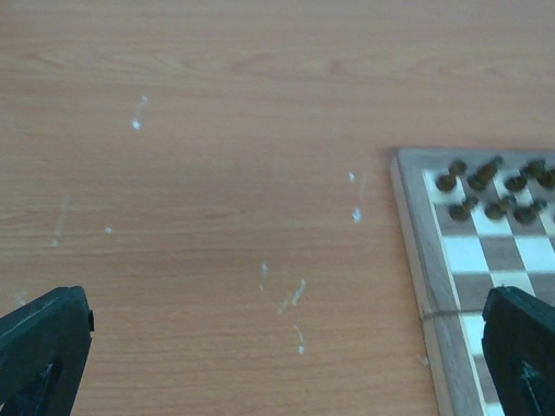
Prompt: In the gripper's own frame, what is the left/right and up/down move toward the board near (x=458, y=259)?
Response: right 13.3 cm, down 13.6 cm

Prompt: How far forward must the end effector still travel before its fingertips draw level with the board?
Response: roughly 19.5 cm

